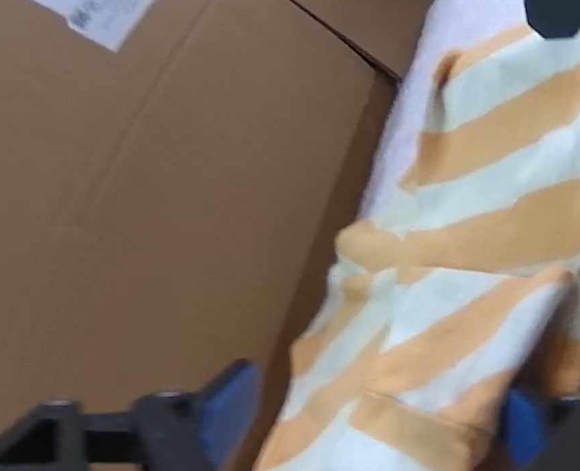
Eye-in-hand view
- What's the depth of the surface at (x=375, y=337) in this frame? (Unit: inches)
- 9 in.
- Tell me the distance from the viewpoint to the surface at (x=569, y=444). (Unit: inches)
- The camera is 3 in from the surface at (x=569, y=444).
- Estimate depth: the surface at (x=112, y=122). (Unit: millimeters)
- Its depth is about 274 mm.
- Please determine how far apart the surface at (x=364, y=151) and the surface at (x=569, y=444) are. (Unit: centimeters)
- ~30 cm
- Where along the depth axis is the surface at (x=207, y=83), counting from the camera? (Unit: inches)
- Close to 12 in.
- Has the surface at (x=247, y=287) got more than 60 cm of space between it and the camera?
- No.
